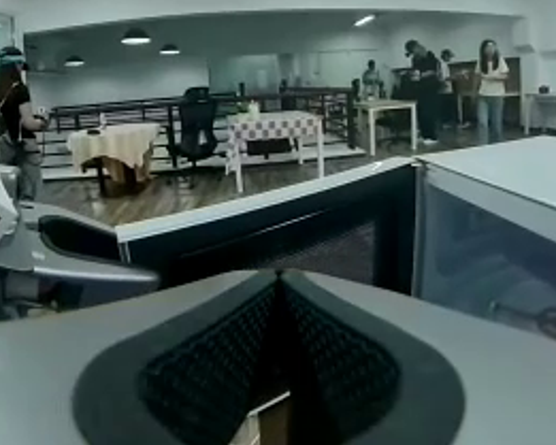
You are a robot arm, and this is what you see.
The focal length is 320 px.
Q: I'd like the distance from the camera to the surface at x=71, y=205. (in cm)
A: 324.3
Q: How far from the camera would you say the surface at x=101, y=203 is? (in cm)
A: 332.7
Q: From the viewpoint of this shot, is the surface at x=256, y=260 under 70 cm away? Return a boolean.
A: True
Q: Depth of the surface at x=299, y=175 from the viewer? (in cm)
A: 390.4
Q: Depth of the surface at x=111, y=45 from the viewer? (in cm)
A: 411.2
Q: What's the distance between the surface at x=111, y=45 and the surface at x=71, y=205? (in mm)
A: 2659
